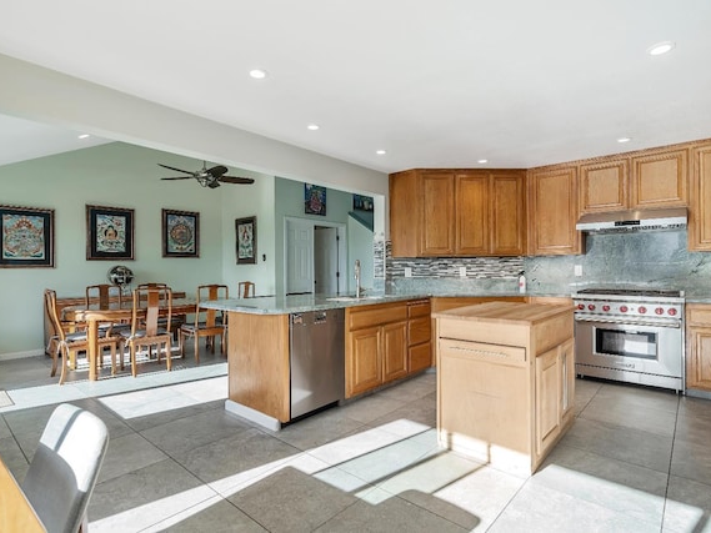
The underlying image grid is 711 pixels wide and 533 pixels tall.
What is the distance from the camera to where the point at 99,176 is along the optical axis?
6.09 m

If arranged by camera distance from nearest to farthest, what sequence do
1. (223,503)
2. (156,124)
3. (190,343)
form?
(223,503) < (156,124) < (190,343)

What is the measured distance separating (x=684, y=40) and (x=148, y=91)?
3.12 metres

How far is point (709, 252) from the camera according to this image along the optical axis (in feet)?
12.2

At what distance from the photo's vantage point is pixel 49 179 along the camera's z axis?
18.4 feet

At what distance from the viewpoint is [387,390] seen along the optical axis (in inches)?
149

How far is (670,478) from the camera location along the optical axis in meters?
2.13

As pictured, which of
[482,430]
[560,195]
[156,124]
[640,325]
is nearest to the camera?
[482,430]

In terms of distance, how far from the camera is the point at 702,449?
2.45 meters

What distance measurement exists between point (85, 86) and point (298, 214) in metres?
4.81

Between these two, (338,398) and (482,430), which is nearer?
(482,430)

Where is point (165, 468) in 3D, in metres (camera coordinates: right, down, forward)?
(-1.09, 1.17, 2.35)

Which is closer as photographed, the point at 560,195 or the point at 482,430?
the point at 482,430

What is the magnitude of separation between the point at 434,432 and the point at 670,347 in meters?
2.38

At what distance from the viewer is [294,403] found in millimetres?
2947

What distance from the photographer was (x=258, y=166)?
11.9 feet

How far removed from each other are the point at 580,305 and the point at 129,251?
20.7 feet

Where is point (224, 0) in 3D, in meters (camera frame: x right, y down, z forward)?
(-0.57, -1.16, 1.77)

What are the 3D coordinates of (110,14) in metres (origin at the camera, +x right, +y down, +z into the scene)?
(-1.12, -1.16, 1.88)

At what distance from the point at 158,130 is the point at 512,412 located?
299 centimetres

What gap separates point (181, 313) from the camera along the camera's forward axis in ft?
17.5

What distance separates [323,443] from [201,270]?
5.49 m

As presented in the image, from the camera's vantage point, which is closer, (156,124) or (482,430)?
(482,430)
